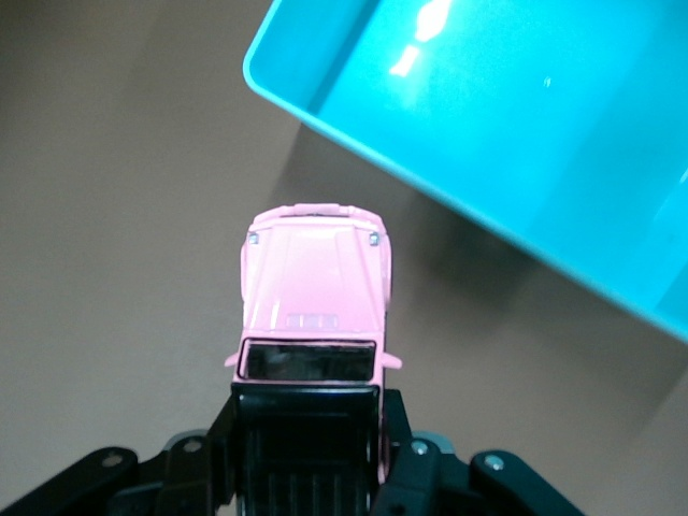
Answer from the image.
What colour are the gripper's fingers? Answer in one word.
Black
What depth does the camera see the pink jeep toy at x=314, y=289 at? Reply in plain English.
0.14 metres or so.
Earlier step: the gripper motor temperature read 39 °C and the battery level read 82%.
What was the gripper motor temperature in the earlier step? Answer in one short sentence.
The gripper motor temperature was 39 °C.
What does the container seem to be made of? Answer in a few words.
Smooth, shiny plastic
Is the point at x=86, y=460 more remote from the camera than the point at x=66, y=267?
no
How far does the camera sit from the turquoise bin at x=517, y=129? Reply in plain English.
Estimated at 0.30 metres.
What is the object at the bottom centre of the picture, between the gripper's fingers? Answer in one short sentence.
It is a toy jeep.
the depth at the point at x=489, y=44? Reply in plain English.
Maybe 0.30 metres.
